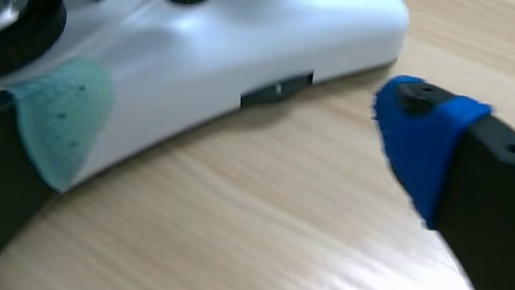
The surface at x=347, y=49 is 2.6cm above the work surface.
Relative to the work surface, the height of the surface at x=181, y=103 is 3.1cm.
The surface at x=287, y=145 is 0.0cm above the work surface.
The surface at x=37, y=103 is 12.2cm above the work surface.
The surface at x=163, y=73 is 5.0cm above the work surface.
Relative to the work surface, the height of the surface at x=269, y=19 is 4.8cm.
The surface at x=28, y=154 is 11.5cm above the work surface.
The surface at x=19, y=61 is 7.5cm above the work surface.
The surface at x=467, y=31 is 0.0cm above the work surface.
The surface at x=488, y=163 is 13.0cm above the work surface.
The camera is 20.4cm above the work surface.
